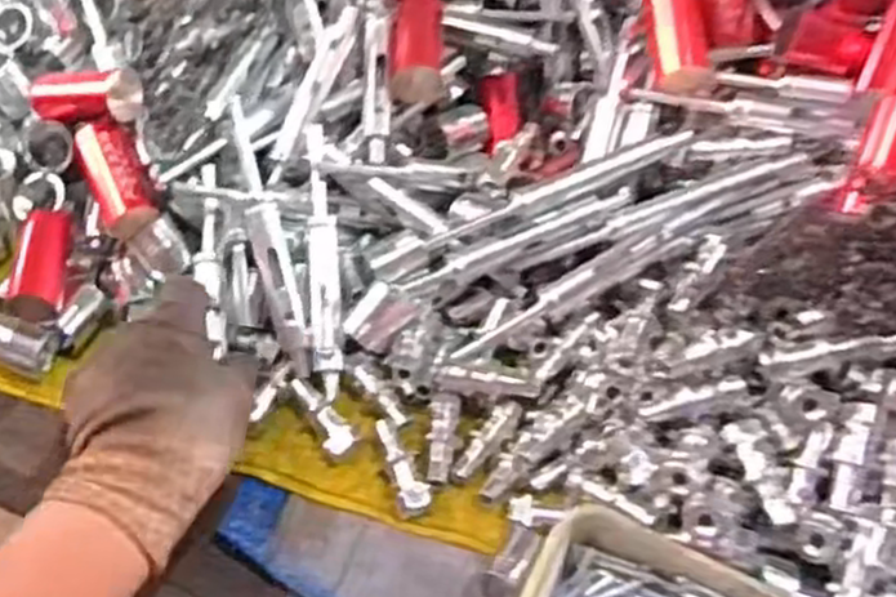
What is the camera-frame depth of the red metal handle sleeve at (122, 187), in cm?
58.3
